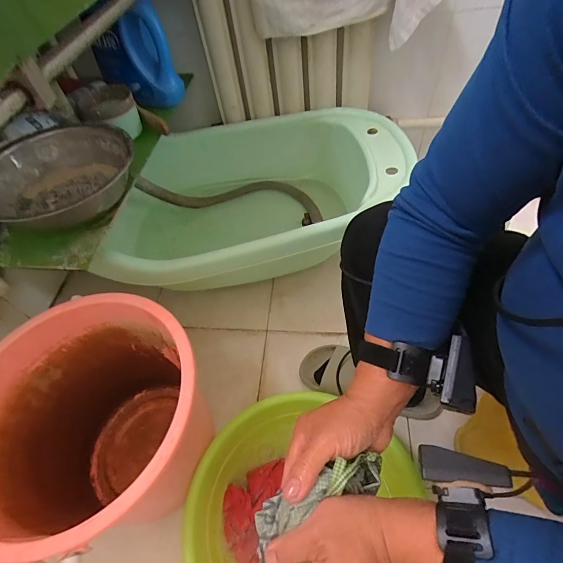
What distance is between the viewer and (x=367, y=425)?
1.063ft

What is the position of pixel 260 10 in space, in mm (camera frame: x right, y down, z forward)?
(-46, -593, 762)

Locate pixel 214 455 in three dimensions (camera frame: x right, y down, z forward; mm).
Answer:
(-112, 291, 581)

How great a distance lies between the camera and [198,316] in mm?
858

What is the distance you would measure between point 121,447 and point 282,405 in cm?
34.6

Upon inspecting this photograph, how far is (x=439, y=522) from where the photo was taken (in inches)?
10.45

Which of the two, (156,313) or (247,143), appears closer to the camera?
(156,313)

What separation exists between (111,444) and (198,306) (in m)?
0.342

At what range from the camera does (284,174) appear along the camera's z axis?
1033mm

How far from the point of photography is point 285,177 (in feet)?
3.418

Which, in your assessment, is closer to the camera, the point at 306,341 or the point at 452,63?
the point at 306,341

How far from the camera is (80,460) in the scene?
656 millimetres

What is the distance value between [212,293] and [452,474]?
2.206ft

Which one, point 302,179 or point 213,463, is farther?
point 302,179

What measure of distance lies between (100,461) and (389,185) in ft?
2.660

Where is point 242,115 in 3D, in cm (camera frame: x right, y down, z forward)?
(-11.8, -49.9, 104.4)

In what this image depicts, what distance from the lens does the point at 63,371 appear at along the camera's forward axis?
0.610 m

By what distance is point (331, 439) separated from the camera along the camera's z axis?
12.44 inches

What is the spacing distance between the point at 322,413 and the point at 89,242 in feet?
1.507

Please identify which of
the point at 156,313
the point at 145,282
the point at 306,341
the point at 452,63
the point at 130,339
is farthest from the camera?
the point at 452,63

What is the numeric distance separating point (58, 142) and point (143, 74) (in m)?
0.270

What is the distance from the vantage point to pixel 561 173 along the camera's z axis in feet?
0.752

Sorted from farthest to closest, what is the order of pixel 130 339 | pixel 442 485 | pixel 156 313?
pixel 130 339 → pixel 156 313 → pixel 442 485
